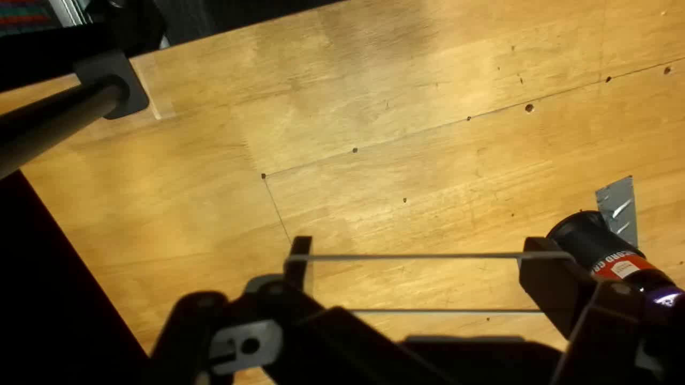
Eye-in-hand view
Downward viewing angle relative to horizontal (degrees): 63
